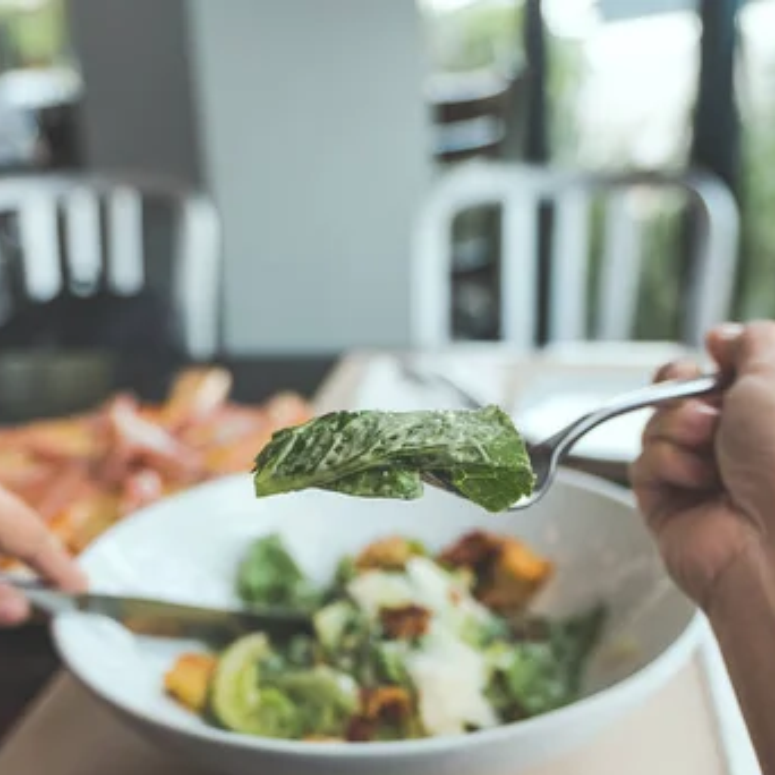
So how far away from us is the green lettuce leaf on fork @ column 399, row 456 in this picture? 59.8 centimetres.
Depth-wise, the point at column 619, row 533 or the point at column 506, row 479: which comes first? The point at column 506, row 479.
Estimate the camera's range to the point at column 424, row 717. 74.9 centimetres.
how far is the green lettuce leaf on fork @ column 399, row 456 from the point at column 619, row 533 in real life 29.1 centimetres.
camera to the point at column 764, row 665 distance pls 67.8 centimetres.
